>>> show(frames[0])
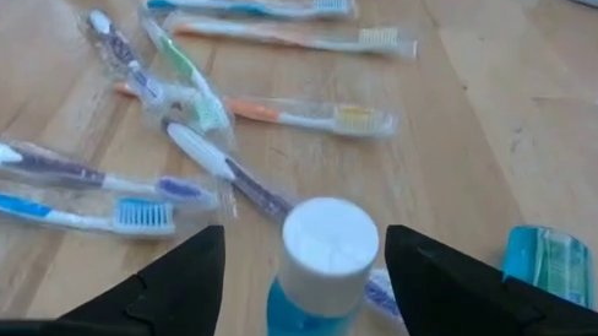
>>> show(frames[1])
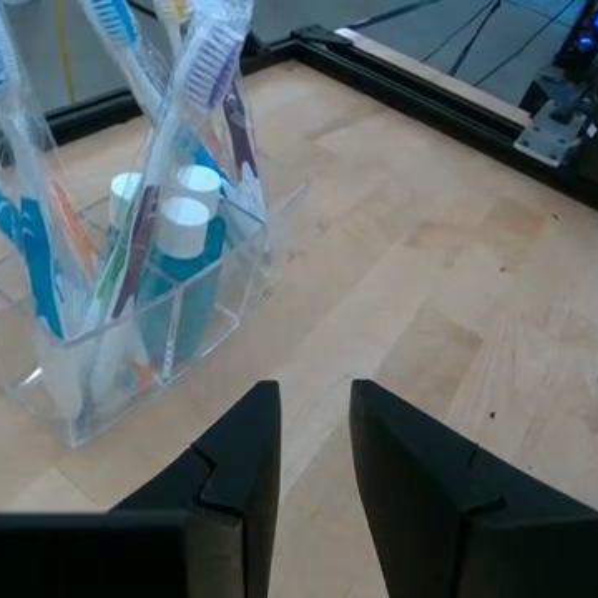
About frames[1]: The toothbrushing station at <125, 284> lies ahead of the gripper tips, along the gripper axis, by 120 mm.
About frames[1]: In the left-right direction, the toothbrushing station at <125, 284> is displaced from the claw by 68 mm left.
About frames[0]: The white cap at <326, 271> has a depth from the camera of 85 mm.
